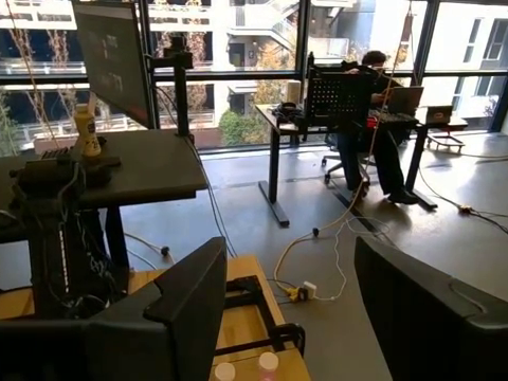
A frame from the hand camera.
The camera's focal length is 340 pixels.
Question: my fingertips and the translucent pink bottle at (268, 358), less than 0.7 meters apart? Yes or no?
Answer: Yes.

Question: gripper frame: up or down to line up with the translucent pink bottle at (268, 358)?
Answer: Down.

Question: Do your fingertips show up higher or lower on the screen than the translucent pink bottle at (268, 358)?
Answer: Higher.

